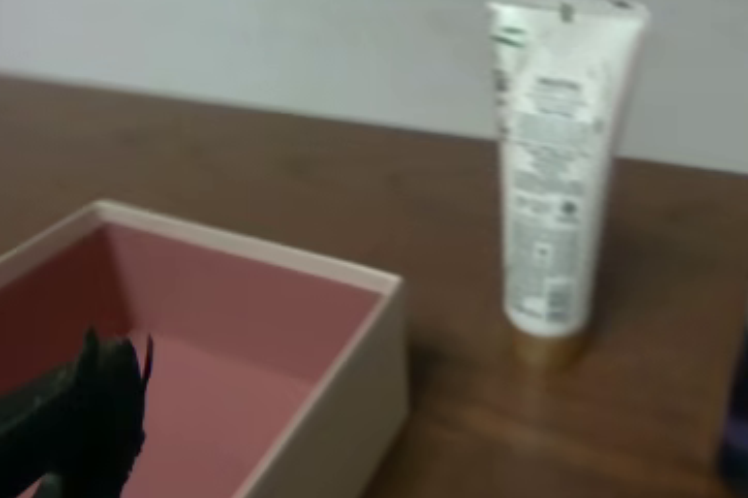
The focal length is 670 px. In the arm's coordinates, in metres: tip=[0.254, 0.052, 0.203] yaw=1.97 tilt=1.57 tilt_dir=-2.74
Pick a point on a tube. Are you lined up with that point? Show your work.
Tube: at (565, 38)
Where the gripper would land, going straight down: below the picture
Error right in the picture ≈ 0.041 m
Error up in the picture ≈ 0.237 m
Picture right, in the arm's axes = (cos(yaw), sin(yaw)) = (cos(1.97), sin(1.97)) = (-0.389, 0.921)
Picture up, in the arm's axes = (-sin(yaw), cos(yaw)) = (-0.921, -0.389)
Move = error right · picture right + error up · picture up = 0.041 · (-0.389, 0.921) + 0.237 · (-0.921, -0.389) = (-0.234, -0.054) m
Goal = tip + move = (0.254, 0.052) + (-0.234, -0.054) = (0.020, -0.002) m
Distance to move = √((-0.234)² + (-0.054)²) = 0.240 m
Lined up (within 0.02 m)? 0.240 ≥ 0.02, so no
